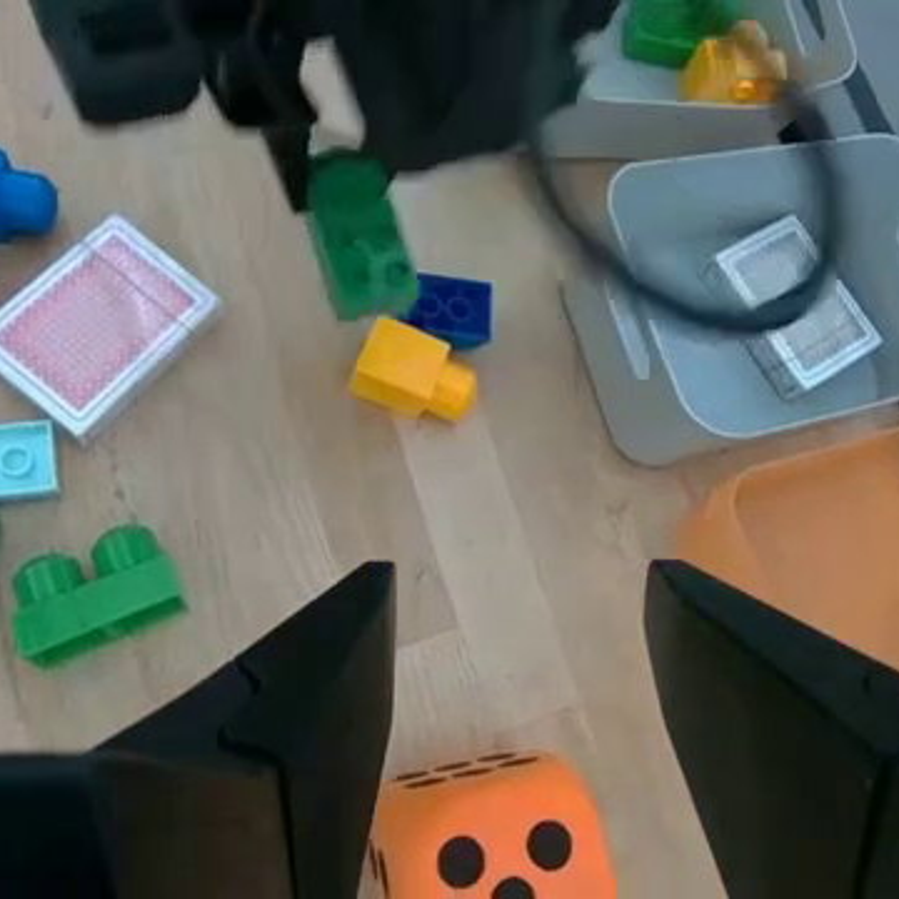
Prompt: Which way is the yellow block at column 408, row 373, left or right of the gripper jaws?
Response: Left.

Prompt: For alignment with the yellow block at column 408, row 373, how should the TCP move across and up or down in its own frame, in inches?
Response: 1.0 inches to the left, then 1.6 inches down.

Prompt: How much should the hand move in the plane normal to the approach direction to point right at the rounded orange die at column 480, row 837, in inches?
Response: 0.1 inches to the right, then 6.5 inches down.

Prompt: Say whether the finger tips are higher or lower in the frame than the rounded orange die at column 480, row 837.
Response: Higher.

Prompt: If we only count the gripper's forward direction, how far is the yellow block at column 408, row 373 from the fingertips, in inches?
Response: ~10.6 inches.

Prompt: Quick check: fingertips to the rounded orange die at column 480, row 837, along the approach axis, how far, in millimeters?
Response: ~118 millimeters.

